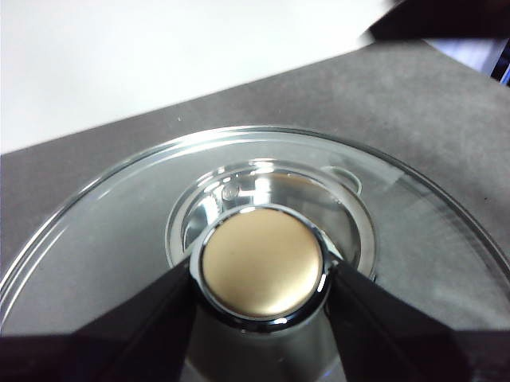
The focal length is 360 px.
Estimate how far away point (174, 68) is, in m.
0.746
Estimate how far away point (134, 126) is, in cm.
75.8
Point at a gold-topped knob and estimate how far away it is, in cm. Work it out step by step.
Position in the image: (260, 258)
Endpoints: (202, 263), (322, 263)
Size in the image = 322 − 202 = 120 px
Real size ≈ 3.4 cm
Depth = focal length × real size ÷ size in the image = 360 × 3.4 ÷ 120 = 10.2 cm
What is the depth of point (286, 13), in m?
0.798
